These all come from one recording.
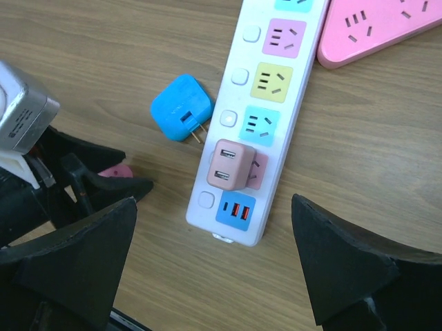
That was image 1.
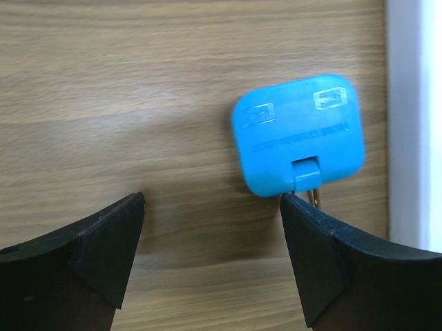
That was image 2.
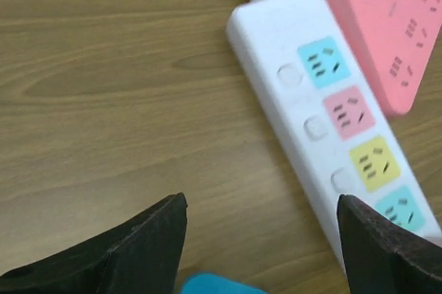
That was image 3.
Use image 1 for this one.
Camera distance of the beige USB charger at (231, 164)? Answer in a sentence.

The depth is 220 mm.

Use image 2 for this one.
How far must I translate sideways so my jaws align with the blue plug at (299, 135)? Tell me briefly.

Maybe 41 mm to the right.

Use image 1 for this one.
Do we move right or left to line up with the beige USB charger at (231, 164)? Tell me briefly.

The beige USB charger at (231, 164)? right.

